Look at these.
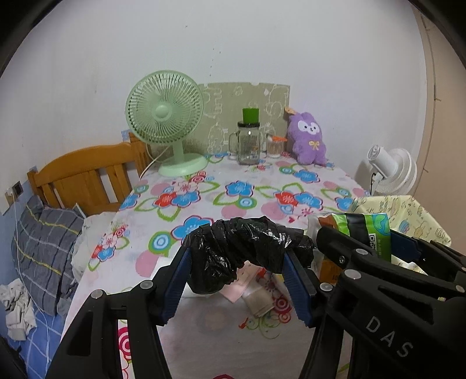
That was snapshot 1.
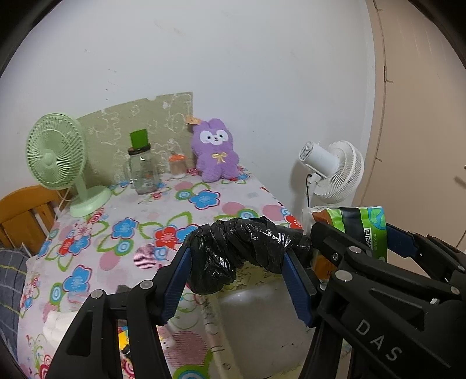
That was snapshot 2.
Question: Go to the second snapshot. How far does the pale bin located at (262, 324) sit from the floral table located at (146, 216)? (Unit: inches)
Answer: 13.9

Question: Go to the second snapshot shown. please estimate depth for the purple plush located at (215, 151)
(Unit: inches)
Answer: 20.6

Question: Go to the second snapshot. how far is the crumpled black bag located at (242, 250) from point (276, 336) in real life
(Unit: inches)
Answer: 6.3

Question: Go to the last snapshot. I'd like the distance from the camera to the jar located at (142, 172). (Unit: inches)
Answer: 17.9

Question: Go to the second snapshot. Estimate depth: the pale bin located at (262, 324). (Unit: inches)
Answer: 7.7

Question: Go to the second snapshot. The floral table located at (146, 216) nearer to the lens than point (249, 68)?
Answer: yep

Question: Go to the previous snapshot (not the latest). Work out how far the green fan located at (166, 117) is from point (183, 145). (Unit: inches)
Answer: 10.8

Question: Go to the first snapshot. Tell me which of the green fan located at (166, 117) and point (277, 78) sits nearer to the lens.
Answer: green fan located at (166, 117)

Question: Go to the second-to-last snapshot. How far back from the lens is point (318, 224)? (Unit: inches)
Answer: 4.6

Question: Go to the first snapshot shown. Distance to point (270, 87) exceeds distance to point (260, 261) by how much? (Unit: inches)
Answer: 17.8

